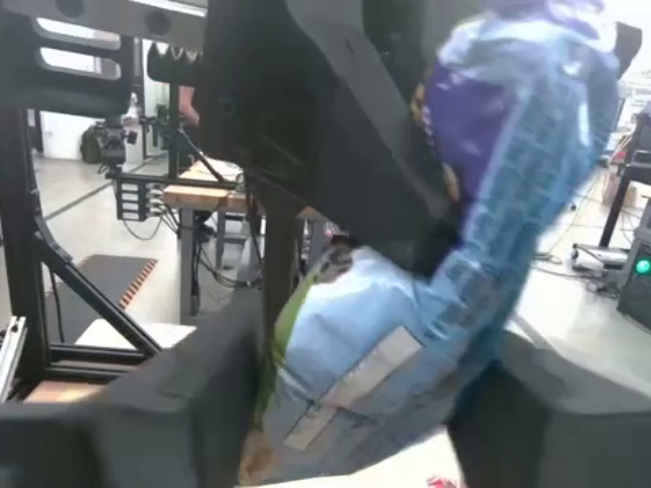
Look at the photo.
**Which is nearer to us in this shot, point (629, 300) or point (29, 201)?**
point (29, 201)

**Which is nearer to us in this shot, point (27, 411) or point (156, 342)?**
point (27, 411)

**Which is nearer to us in this shot, point (506, 382) or point (76, 243)?**
point (506, 382)

**how far away is point (277, 334) from the camera in this shot**
approx. 3.2 inches

**Tell me how far it is between point (277, 334) and point (27, 411).**
approx. 2.0 inches

